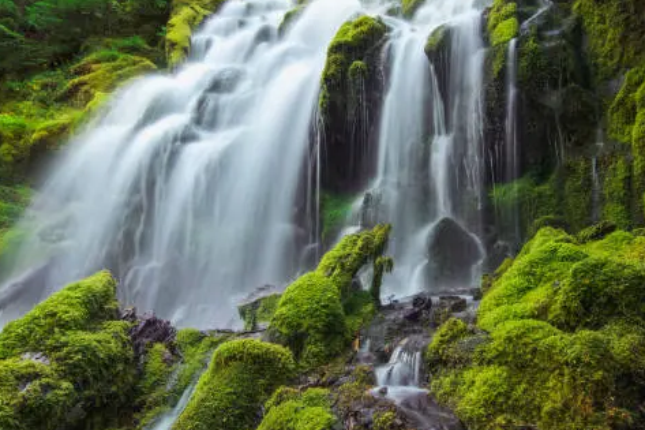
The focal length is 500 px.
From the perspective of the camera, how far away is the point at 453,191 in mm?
9988

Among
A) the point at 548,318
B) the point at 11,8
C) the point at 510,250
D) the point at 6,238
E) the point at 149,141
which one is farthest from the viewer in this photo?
the point at 11,8

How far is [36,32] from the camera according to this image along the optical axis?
18792 mm

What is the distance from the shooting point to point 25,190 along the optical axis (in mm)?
12952

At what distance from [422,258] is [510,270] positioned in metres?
3.96

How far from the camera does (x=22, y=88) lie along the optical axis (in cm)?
1666

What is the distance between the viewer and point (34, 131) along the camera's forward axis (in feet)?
46.4

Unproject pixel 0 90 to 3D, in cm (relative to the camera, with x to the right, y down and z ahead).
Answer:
(-1086, -419, 1676)

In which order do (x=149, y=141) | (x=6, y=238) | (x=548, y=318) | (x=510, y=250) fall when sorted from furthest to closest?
(x=149, y=141), (x=6, y=238), (x=510, y=250), (x=548, y=318)

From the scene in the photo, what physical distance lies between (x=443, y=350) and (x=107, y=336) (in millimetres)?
3575

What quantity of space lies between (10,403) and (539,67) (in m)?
9.13

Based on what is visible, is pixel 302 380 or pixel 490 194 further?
pixel 490 194

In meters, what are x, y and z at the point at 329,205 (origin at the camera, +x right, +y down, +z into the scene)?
(0.16, -0.22, 11.26)

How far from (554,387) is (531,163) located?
7006mm

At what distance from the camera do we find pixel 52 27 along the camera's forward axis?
1823 cm

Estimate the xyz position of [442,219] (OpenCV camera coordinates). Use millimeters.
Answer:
(2315, 78, 9581)

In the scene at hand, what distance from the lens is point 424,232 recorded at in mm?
9768

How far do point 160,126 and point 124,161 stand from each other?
1.46 metres

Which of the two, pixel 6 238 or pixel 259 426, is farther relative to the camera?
pixel 6 238

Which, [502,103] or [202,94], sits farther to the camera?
[202,94]

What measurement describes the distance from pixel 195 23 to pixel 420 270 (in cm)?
1448

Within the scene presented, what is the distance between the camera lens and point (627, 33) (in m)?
8.42

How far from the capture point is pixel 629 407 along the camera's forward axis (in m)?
2.95
